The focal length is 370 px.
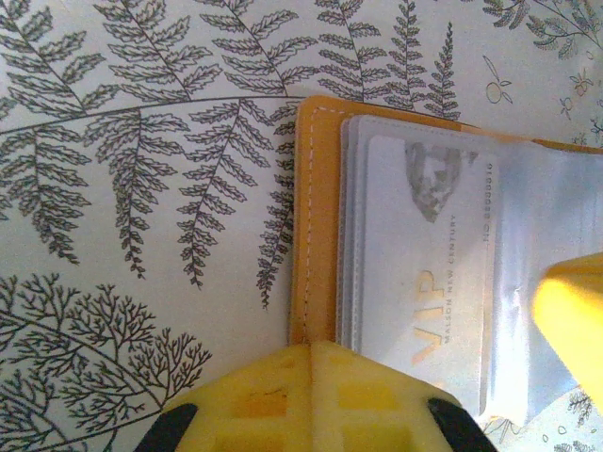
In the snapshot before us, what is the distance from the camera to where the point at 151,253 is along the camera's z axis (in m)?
0.079

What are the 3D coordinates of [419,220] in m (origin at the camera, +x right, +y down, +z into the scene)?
(0.032, -0.002, 0.101)

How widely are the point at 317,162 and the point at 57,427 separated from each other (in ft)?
0.258

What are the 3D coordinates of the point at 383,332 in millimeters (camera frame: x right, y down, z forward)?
(21, 28, 97)

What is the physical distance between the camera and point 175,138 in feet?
0.268

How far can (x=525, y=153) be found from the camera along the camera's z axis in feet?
0.407

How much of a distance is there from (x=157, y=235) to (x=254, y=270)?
0.024m

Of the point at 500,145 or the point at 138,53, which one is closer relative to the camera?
the point at 138,53

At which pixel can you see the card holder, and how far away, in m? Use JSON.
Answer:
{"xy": [317, 217], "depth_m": 0.092}

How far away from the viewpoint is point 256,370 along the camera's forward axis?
7.6 centimetres

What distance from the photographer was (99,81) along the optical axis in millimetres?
74

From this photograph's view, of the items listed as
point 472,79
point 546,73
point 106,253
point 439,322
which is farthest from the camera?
point 546,73

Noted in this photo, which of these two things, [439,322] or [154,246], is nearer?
[154,246]

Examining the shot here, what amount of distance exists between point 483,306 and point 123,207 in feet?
0.352

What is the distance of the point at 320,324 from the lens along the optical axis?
0.309 ft

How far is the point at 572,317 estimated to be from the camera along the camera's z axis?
0.317 feet

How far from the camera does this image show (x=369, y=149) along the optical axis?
0.305 ft

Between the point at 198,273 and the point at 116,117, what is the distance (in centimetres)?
3.8
